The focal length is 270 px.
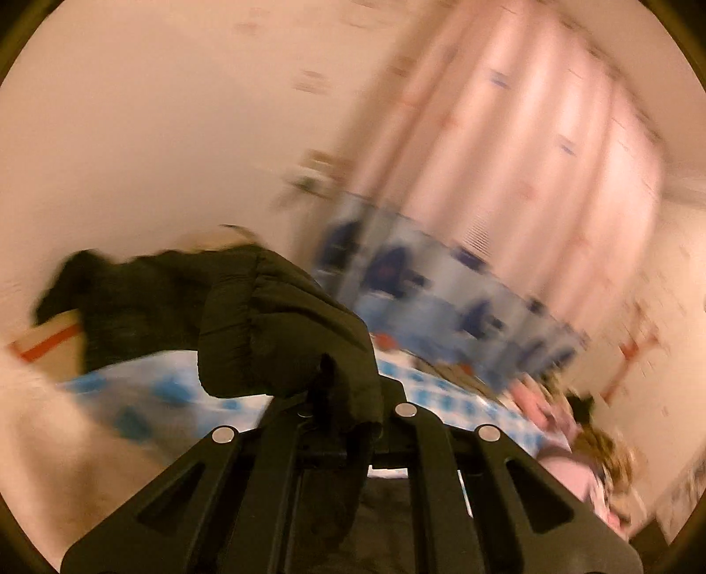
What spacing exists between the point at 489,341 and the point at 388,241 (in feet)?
2.281

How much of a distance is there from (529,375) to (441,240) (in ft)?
3.297

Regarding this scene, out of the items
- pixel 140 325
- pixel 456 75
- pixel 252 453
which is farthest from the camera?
pixel 456 75

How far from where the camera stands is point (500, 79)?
733mm

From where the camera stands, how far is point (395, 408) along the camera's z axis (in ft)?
0.285

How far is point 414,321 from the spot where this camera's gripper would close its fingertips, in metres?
0.996

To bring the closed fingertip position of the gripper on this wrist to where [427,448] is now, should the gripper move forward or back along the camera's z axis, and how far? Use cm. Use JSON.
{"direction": "back", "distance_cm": 6.5}

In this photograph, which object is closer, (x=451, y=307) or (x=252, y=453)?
(x=252, y=453)

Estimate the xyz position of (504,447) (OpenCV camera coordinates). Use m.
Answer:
(0.046, 0.047, 0.062)

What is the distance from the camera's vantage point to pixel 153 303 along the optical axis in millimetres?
387

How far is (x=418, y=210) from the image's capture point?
0.926 metres

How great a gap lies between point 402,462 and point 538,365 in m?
1.690

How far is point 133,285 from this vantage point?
1.143ft

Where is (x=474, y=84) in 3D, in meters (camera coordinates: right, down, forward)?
(0.476, -0.783, 0.745)

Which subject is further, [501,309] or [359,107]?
[501,309]

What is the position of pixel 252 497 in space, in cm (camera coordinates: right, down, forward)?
(-2.3, 4.9, 4.7)

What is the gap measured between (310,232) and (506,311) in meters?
0.933

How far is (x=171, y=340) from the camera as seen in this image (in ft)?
1.272

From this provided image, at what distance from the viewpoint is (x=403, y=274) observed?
101.0cm

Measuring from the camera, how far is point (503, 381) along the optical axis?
44.77 inches

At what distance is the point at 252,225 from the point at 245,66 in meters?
0.648

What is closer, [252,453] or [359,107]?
[252,453]

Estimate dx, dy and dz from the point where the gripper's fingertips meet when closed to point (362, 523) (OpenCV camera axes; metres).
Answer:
(0.026, 0.428, 0.261)

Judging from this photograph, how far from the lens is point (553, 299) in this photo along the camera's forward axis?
110.5 centimetres

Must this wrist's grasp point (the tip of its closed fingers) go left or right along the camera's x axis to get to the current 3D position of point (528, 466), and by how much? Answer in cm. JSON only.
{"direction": "right", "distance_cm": 4.9}

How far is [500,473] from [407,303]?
3.344 ft

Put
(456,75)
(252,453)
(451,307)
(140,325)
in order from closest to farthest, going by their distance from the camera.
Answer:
(252,453), (140,325), (456,75), (451,307)
